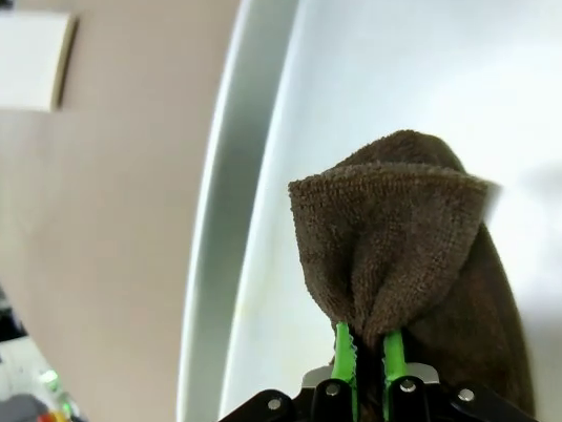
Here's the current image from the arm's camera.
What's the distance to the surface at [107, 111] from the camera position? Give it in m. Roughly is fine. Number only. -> 0.29
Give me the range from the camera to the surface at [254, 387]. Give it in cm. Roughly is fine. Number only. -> 20
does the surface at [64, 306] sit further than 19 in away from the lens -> No.
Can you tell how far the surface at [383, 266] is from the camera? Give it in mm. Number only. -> 124
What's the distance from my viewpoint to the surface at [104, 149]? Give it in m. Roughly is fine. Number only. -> 0.29
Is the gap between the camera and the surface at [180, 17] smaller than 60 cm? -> Yes.
